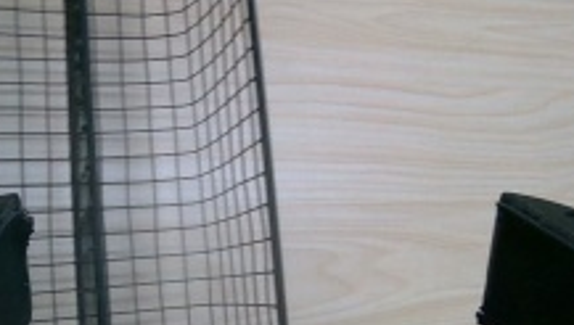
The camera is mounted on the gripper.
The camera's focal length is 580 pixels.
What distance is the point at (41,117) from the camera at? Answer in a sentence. Its depth is about 0.300 m.
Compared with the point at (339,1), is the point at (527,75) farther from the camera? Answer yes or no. yes
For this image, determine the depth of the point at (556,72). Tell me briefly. 0.488 m, roughly.
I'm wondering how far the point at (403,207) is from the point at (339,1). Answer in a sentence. I get 0.147 m.
